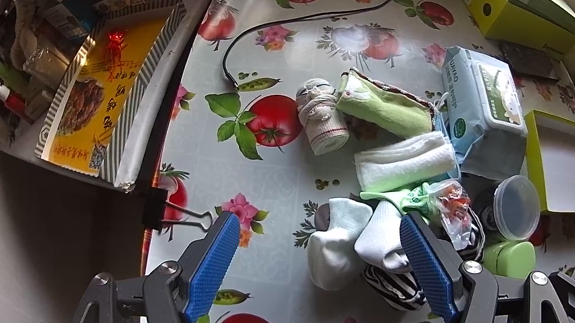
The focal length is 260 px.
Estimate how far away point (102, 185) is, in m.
0.25
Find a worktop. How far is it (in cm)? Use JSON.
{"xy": [278, 177], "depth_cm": 27.5}
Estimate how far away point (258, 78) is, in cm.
31.8
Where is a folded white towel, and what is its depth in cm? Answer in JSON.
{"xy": [405, 162], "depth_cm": 24.7}
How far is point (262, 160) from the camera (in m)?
0.28
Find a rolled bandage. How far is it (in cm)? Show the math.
Pixel: (321, 118)
Endpoints: (300, 122), (337, 110)
Size in the image = sqrt((337 - 300)**2 + (122 - 110)**2) = 39 px
True size ~ 4.0 cm
Depth = focal length * true size / size in the image = 260 * 4.0 / 39 = 26.7 cm
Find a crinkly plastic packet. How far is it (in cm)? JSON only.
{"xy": [455, 210], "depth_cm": 20.9}
